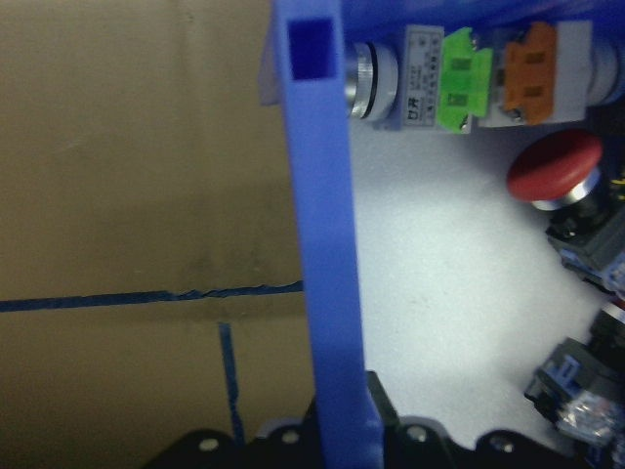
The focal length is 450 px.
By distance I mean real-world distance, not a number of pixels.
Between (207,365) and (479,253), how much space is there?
241 mm

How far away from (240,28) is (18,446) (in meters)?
0.391

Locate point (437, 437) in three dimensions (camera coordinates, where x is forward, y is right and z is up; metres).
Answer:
(0.112, 0.030, -0.050)

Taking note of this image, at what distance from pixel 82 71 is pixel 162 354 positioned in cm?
22.5

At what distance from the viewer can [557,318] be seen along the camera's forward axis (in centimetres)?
36.7

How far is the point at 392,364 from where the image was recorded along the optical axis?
37.4 cm

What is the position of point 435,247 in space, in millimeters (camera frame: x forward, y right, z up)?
(351, 92, -11)

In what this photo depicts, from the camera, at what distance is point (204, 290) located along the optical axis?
0.363 meters

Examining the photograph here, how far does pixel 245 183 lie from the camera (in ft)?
1.128

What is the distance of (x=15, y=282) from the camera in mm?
359

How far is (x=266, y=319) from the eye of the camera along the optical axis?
1.217 feet

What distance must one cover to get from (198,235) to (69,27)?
0.168m

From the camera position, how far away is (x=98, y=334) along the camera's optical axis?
364 mm

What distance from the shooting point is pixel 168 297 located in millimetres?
363

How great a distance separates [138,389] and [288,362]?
12.9cm

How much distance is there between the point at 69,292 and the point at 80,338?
0.040 meters

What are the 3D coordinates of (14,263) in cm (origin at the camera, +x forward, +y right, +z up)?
(35.6, -23.9, -2.3)

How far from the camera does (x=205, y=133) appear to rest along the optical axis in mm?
334
